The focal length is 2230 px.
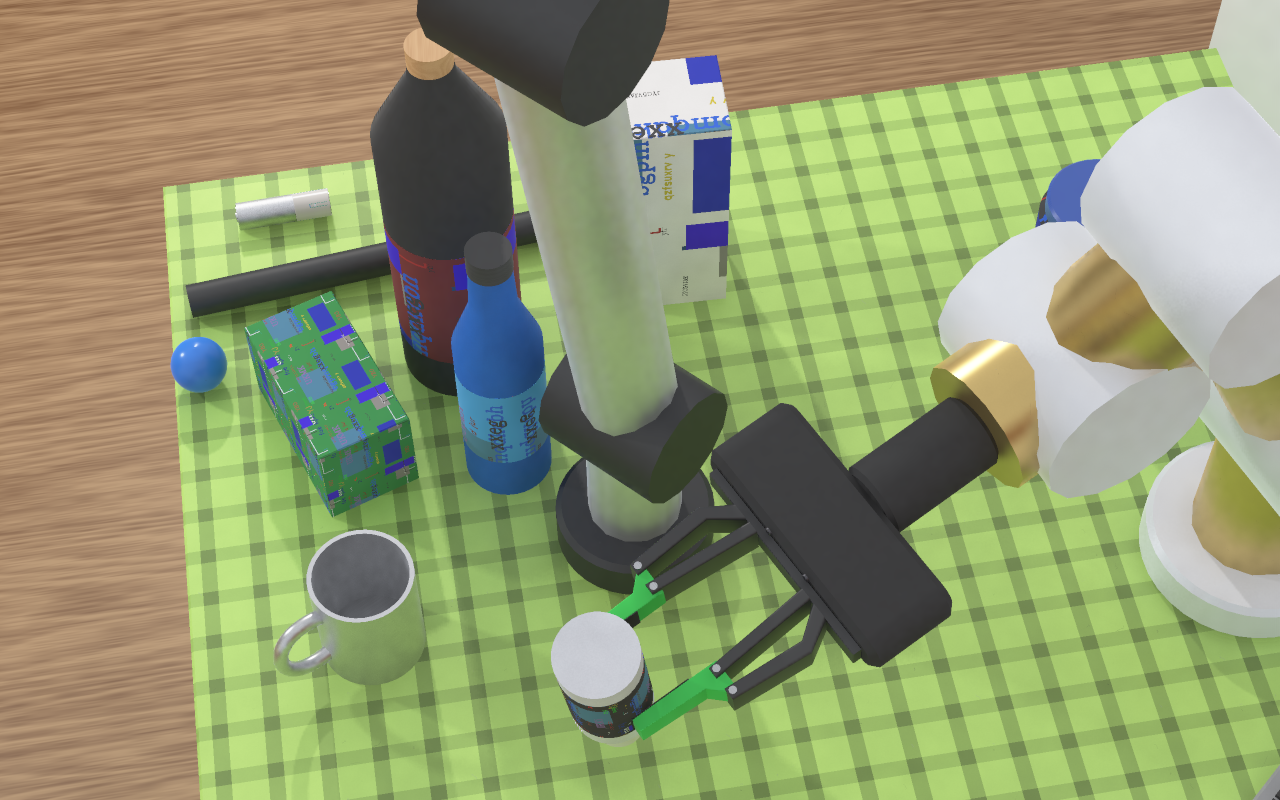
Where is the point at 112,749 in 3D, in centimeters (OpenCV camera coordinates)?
(-53.8, 35.6, 227.9)

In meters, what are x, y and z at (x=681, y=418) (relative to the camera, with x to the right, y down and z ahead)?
(0.025, 0.011, 1.369)

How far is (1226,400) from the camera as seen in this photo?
1319 millimetres

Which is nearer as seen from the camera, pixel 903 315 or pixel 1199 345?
pixel 1199 345

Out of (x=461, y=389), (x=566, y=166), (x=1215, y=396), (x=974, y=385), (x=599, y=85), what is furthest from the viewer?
(x=461, y=389)

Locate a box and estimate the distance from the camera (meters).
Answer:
[332,403], 1.508 meters

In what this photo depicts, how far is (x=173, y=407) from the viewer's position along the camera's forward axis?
252.6 cm

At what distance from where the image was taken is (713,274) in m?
1.624

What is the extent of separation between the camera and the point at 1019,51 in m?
2.836

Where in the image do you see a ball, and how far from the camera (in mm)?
(198, 364), 1574 mm

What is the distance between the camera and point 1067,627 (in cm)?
148.7

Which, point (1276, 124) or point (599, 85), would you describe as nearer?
point (599, 85)

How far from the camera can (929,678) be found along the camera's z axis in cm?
146.6

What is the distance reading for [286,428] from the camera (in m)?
1.563

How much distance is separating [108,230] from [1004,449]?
1.678 meters

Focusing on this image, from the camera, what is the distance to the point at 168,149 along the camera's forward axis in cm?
275.2

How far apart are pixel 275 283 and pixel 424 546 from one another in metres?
0.244

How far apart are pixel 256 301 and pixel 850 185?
45.8 cm

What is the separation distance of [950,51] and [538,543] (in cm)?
149.0
